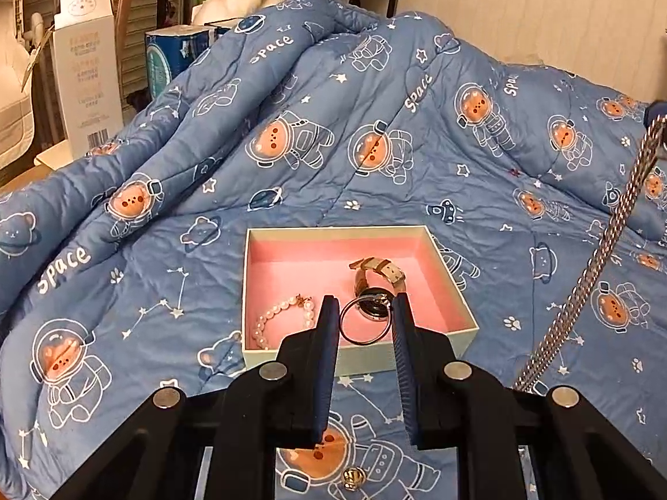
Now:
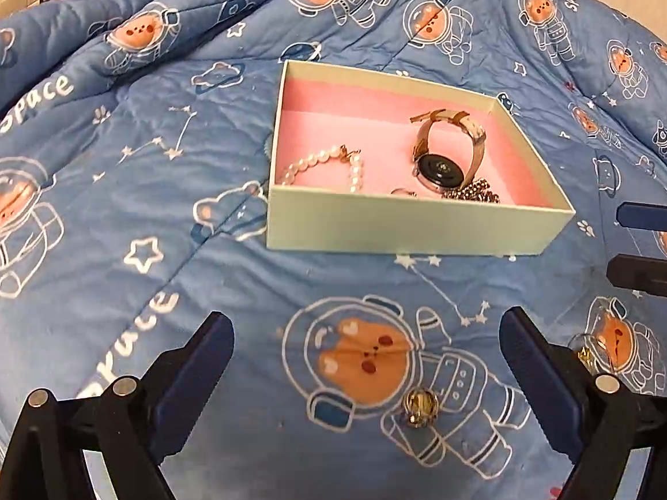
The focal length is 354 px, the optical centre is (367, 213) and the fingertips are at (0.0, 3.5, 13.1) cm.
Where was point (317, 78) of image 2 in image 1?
[274, 238]
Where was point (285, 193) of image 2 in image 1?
[251, 354]
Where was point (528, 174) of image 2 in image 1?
[448, 295]
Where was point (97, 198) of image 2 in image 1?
[128, 350]
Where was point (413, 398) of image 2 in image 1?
[348, 473]
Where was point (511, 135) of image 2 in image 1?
[435, 262]
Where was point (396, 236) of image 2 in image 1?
[334, 368]
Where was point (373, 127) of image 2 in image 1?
[325, 267]
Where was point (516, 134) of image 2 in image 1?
[439, 261]
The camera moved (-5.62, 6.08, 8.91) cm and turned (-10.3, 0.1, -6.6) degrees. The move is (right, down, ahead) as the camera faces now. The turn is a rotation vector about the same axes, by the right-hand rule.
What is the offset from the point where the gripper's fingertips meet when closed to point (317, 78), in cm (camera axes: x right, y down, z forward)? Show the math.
Same point in image 1: (274, 238)
Lens distortion: too large to triangulate
Estimated depth ≈ 27.6 cm
Right of the camera ≈ -4.2 cm
Down from the camera ≈ -11.2 cm
Offset = (right, down, depth) − fingertips = (-4.2, -11.2, 27.6) − (0.0, 3.5, 13.1) = (-4.2, -14.7, 14.5) cm
Between the fingers? no
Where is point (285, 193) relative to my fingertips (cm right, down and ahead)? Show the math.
Same point in image 1: (251, 354)
Lens distortion: too large to triangulate
Estimated depth ≈ 16.6 cm
Right of the camera = (x − centre x) × depth / focal length = (285 − 367) × 16.6 / 354 = -3.8 cm
Down from the camera = (y − centre y) × depth / focal length = (193 − 213) × 16.6 / 354 = -0.9 cm
Offset = (right, down, depth) − fingertips = (-3.8, -0.9, 16.6) − (0.0, 3.5, 13.1) = (-3.8, -4.4, 3.5) cm
Between the fingers? no
